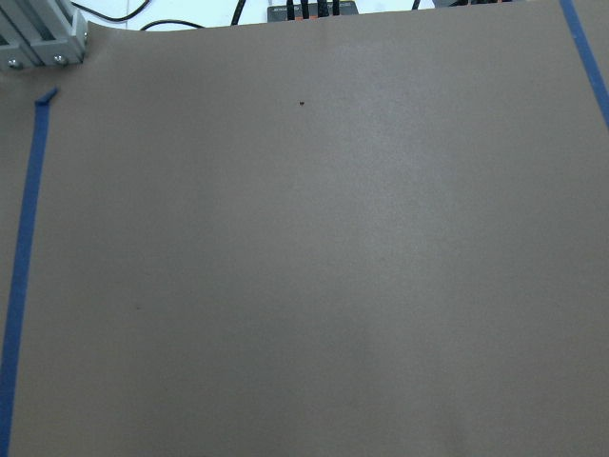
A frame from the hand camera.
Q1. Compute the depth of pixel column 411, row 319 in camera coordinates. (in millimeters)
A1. The camera is 262 millimeters from pixel column 411, row 319.

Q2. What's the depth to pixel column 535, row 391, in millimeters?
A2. Somewhere near 247 millimeters.

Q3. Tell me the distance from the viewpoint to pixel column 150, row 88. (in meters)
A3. About 0.325 meters.

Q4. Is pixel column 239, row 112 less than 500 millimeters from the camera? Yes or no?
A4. yes

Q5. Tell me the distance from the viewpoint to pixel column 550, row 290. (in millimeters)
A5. I'd estimate 267 millimeters.

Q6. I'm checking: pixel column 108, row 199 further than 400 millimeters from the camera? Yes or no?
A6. no

